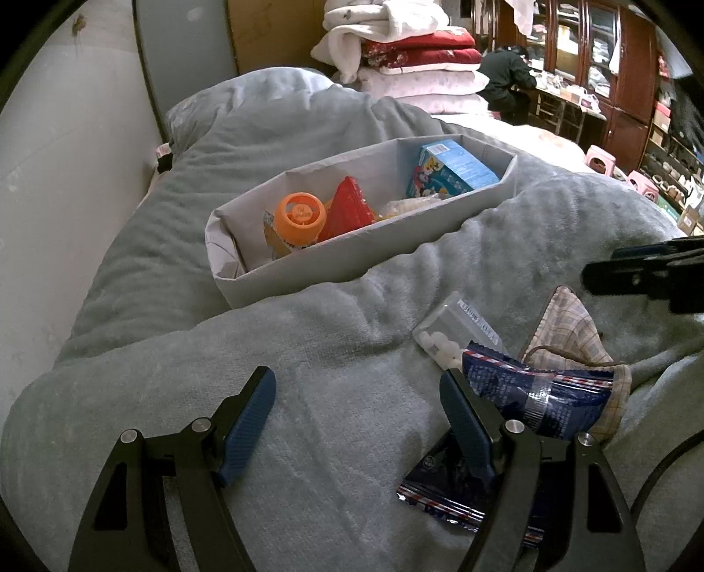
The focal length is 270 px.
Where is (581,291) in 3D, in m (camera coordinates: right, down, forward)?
(0.141, -0.005, 0.134)

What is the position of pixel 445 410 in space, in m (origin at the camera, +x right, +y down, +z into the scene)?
(0.034, 0.043, 0.098)

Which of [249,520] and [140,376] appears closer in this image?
[249,520]

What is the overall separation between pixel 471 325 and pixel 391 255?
7.5cm

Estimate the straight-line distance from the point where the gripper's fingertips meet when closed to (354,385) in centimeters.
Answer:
1.6

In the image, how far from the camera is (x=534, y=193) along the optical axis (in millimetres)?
181

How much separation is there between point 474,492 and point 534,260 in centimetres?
13.9

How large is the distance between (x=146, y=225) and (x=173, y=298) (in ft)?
0.468

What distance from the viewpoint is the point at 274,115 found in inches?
13.09

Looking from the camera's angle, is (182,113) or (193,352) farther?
(182,113)

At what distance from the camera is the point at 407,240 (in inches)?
7.09

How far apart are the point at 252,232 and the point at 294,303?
118mm

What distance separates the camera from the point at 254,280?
6.28 inches

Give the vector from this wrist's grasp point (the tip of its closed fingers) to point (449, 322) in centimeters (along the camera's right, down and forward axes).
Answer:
(4.5, -2.3, 0.3)

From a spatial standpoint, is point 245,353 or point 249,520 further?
point 245,353

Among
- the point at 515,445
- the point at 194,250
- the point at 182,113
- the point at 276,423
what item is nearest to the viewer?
the point at 515,445

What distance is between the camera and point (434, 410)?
109 millimetres

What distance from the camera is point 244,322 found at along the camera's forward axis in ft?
0.437

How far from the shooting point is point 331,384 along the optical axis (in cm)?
11.4

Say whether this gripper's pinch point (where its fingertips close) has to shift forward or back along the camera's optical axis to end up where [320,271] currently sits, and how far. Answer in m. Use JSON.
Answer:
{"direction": "forward", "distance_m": 0.040}

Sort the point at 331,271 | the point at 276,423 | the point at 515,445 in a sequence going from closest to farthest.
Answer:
the point at 515,445 → the point at 276,423 → the point at 331,271

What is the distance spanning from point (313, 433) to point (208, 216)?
24.7cm

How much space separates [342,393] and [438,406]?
1.66 inches

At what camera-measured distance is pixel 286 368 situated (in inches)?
4.56

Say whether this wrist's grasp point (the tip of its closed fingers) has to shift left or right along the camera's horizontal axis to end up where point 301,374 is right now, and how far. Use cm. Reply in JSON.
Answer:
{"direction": "left", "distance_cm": 2.5}

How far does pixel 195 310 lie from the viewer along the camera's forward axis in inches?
7.30

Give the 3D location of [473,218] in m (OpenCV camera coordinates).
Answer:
(0.082, -0.059, 0.182)
